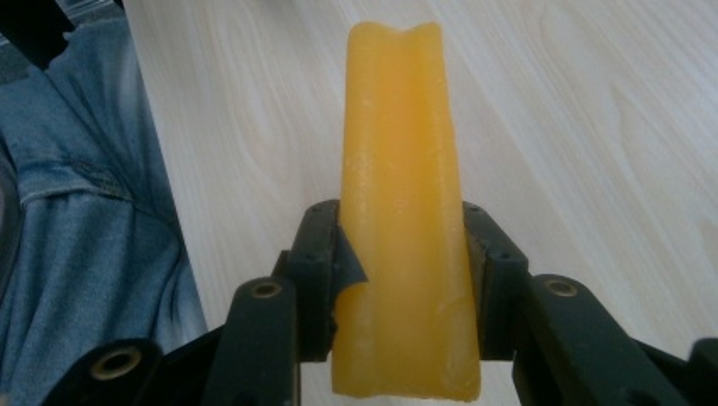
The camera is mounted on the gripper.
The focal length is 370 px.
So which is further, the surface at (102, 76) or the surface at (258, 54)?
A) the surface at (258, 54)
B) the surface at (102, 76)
B
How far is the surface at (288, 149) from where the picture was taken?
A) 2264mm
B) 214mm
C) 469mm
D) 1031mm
B
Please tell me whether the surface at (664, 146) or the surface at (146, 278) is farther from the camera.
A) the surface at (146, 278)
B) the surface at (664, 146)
A
